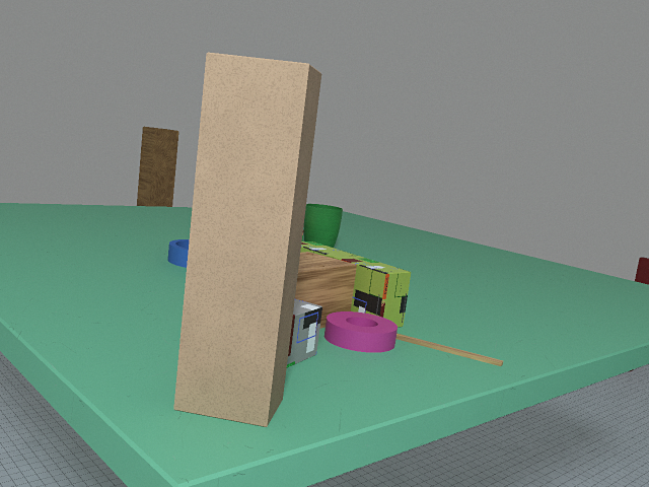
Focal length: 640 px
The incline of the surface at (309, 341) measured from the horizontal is 90°.
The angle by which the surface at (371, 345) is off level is 90°.
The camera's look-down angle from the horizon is 9°.
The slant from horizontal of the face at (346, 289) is 90°.
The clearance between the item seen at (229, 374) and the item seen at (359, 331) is 146 mm.
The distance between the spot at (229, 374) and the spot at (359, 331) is 204 mm.
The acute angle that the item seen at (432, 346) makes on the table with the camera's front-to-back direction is 64°.
